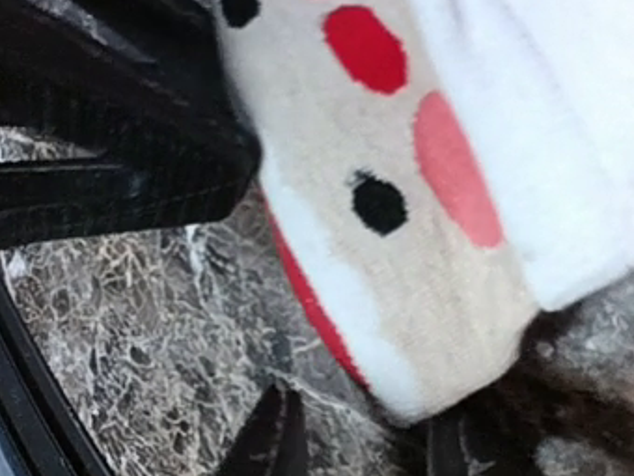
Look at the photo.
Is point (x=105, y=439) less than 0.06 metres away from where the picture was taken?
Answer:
No
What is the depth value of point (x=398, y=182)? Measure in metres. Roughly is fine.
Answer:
Roughly 0.08 metres.
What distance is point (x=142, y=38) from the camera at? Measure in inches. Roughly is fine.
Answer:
I'd say 4 inches.
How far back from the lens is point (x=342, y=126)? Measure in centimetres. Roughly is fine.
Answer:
Estimated at 8 centimetres.
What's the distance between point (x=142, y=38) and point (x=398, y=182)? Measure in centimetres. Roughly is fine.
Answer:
5 centimetres
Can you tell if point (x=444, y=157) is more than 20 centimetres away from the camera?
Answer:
No
